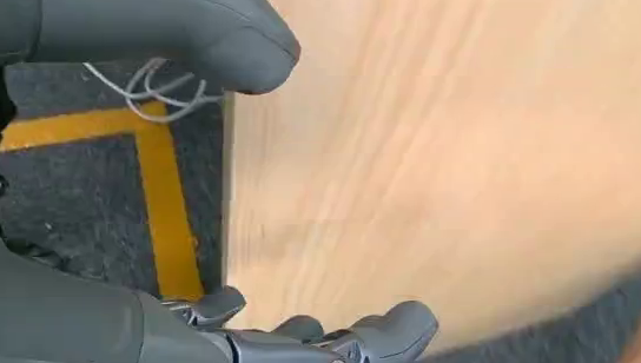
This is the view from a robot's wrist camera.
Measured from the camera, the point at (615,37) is 0.237 meters away.
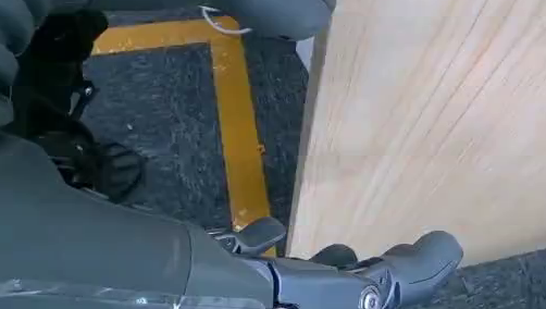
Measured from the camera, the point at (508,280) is 0.750 meters away.
